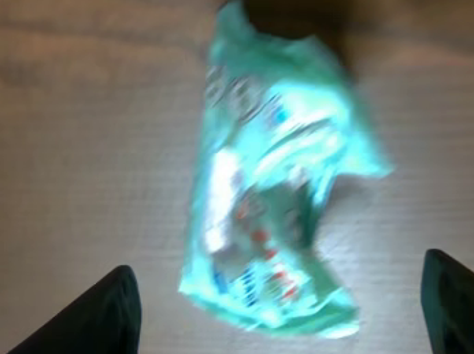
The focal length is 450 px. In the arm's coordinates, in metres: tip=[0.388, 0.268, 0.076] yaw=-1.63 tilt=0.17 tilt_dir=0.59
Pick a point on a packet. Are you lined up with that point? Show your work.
Packet: pixel (271, 185)
Going straight down, the gripper lands at: (284, 197)
Gap right in the image ≈ -0.003 m
Gap up in the image ≈ 0.004 m
Image right, in the arm's axes = (cos(yaw), sin(yaw)) = (cos(-1.63), sin(-1.63)) = (-0.059, -0.998)
Image up, in the arm's axes = (-sin(yaw), cos(yaw)) = (0.998, -0.059)
Move = gap right · image right + gap up · image up = -0.003 · (-0.059, -0.998) + 0.004 · (0.998, -0.059) = (0.004, 0.003) m
New position = tip + move = (0.388, 0.268) + (0.004, 0.003) = (0.392, 0.271) m
Distance to move = √(0.004² + 0.003²) = 0.005 m
Lined up (within 0.02 m)? 0.005 < 0.02, so yes
